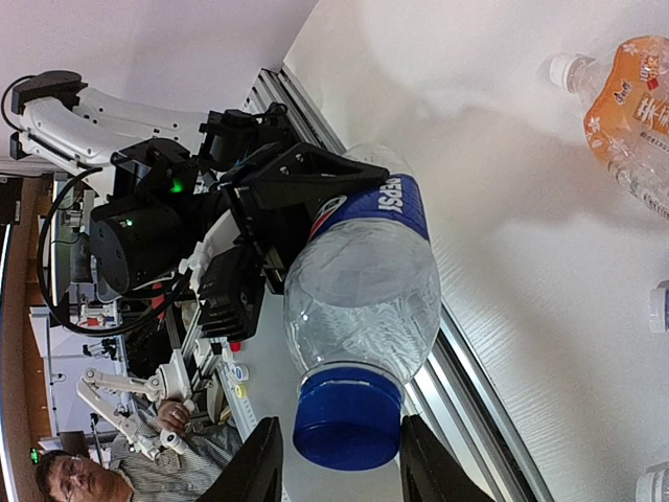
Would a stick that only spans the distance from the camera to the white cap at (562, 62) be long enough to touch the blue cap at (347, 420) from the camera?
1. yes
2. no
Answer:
1
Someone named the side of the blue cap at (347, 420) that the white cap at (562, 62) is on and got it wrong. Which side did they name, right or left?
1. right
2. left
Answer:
2
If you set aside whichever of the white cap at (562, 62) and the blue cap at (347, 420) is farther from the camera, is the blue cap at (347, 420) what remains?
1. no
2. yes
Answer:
2
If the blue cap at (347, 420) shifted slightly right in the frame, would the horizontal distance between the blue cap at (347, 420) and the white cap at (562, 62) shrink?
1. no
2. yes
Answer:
2
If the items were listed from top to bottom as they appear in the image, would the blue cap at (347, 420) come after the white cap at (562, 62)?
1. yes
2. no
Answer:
1
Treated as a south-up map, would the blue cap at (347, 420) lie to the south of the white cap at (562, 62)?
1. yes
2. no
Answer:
2
